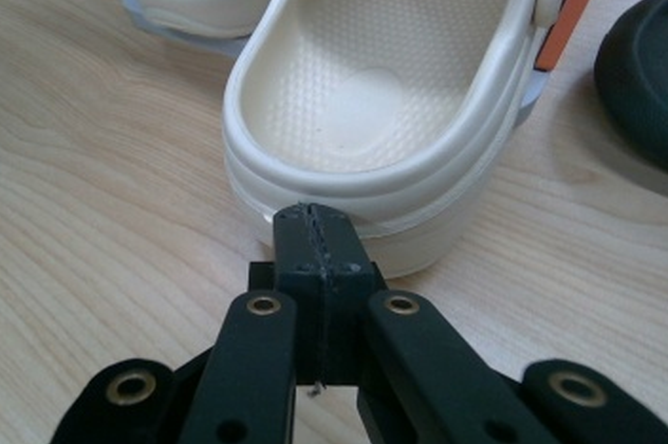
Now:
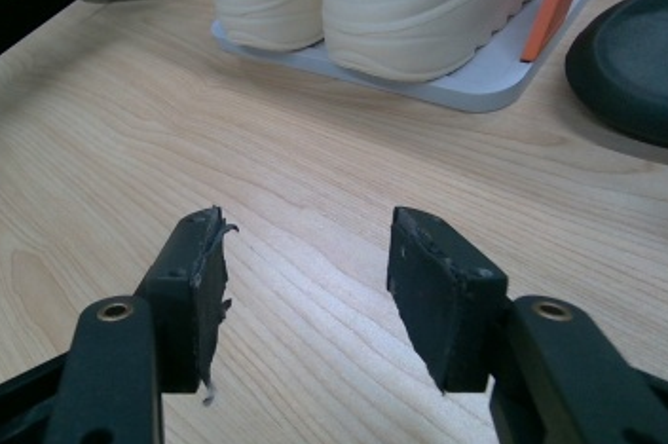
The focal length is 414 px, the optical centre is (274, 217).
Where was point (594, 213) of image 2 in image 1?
[647, 282]
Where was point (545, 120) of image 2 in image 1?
[567, 147]
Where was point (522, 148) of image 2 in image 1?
[545, 187]
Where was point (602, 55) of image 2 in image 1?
[648, 71]
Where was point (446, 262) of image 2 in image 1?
on the gripper
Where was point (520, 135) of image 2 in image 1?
[539, 167]
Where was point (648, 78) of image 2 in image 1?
out of view
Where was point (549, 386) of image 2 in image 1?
on the gripper
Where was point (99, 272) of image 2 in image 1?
out of view
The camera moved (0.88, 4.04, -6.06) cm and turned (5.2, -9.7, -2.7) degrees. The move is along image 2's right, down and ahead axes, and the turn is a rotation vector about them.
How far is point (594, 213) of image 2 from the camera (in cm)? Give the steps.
Same point in image 1: (647, 282)
Lens distortion: small
Without the rotation = (647, 282) rotated by (-5.2, 9.7, 2.7) degrees = (805, 362)
Parallax in x = 805 - 594 = 211 px
Pixels from centre = 805 - 274 = 531 px
Depth = (focal length * move right - pixels from centre * move ahead) / parallax = (414 * 0.88 - 531 * (-6.06)) / 211 = (364.32 - (-3217.86)) / 211 = 3582.18 / 211 = 17.0 cm
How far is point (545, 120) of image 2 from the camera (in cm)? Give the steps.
Same point in image 1: (567, 147)
Lens distortion: small
Without the rotation = (567, 147) rotated by (-5.2, 9.7, 2.7) degrees = (686, 195)
Parallax in x = 686 - 545 = 141 px
Pixels from centre = 686 - 274 = 412 px
Depth = (focal length * move right - pixels from centre * move ahead) / parallax = (414 * 0.88 - 412 * (-6.06)) / 141 = (364.32 - (-2496.72)) / 141 = 2861.04 / 141 = 20.3 cm
